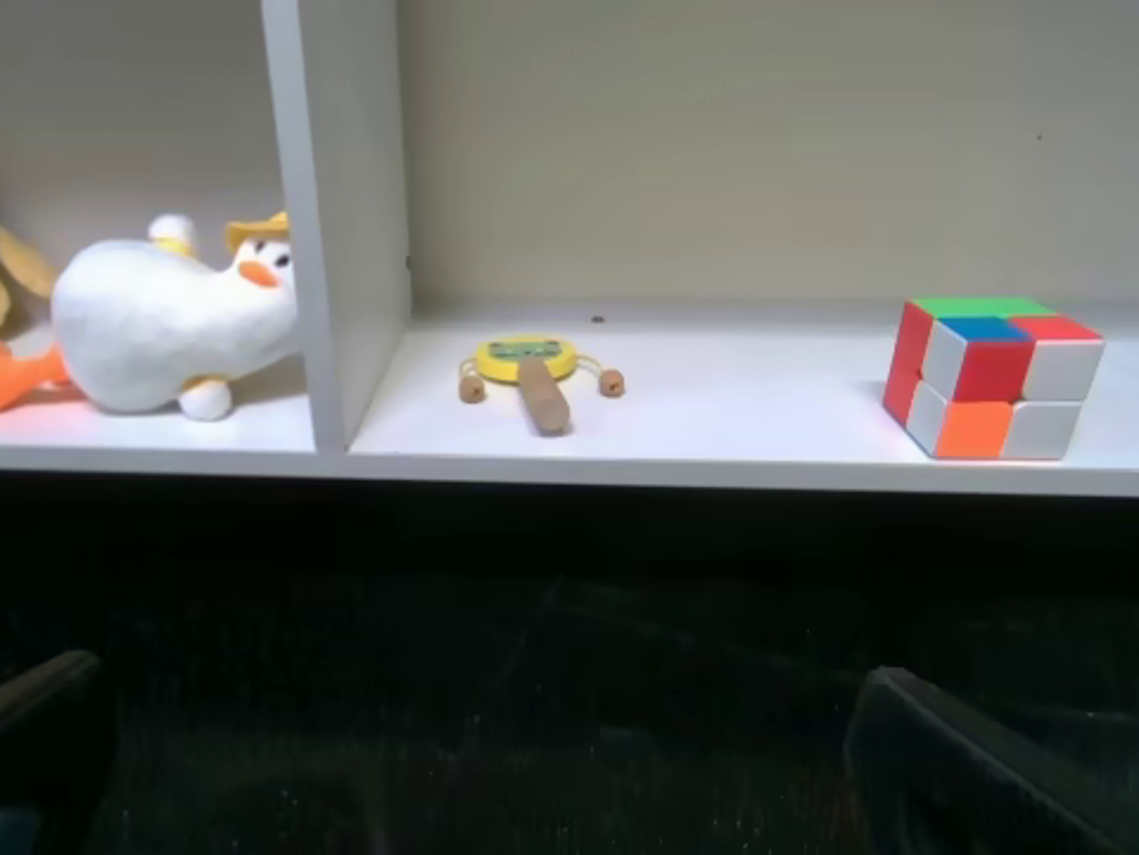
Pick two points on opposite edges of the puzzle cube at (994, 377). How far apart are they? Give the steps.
Real span ~ 6.6 cm
Edge pixels: (994, 298), (994, 457)
Span in the image = 457 - 298 = 159 px
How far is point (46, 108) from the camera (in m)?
0.42
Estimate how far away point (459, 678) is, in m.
0.33
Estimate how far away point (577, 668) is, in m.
0.33
